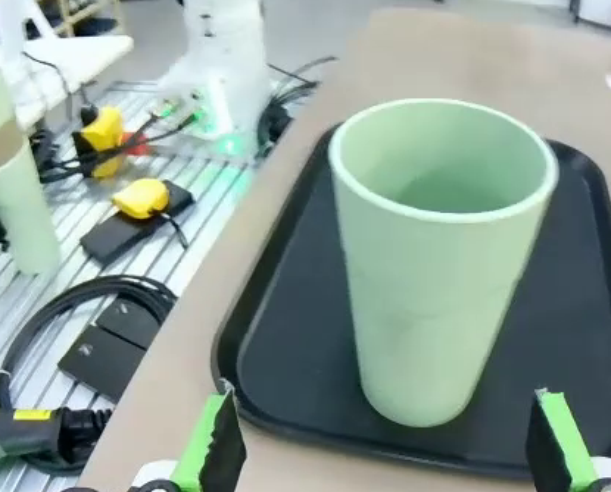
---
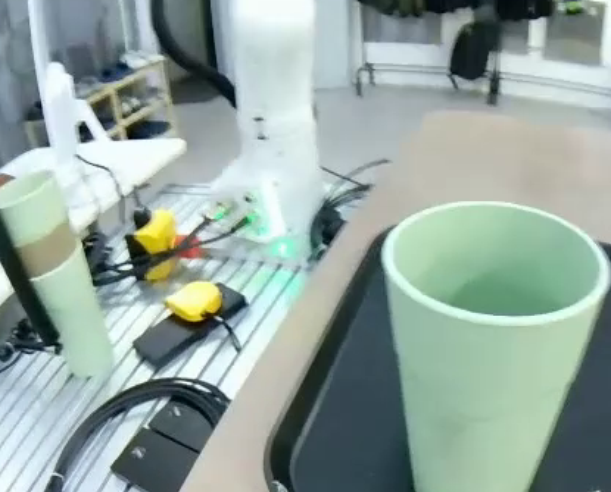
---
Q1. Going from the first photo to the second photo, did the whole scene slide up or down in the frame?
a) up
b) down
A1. b

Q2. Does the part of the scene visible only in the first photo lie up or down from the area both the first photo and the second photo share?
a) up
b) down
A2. b

